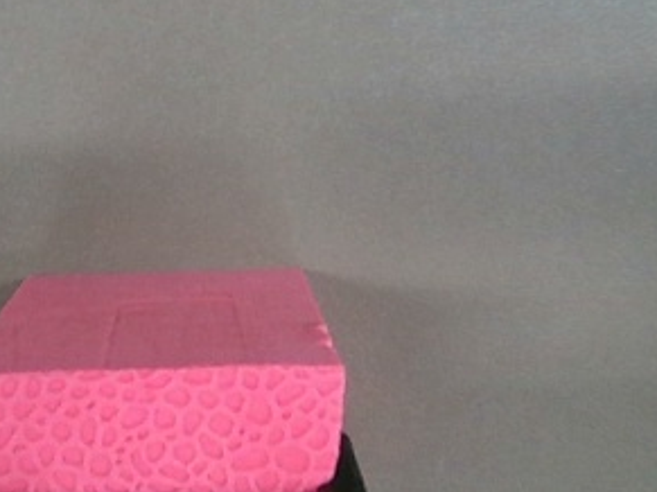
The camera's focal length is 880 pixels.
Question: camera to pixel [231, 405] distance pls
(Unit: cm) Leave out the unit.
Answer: 13.1

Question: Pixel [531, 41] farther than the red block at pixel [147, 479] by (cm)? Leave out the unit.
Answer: 5.8

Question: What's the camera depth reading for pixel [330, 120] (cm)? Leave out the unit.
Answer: 18.8

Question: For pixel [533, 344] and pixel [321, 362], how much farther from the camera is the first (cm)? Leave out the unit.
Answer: 7.2

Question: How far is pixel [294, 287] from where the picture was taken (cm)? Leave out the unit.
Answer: 18.0

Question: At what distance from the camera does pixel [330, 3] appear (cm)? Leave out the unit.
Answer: 18.2

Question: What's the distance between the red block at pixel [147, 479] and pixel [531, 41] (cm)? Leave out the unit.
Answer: 12.1

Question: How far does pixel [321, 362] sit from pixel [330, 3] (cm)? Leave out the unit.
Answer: 8.3

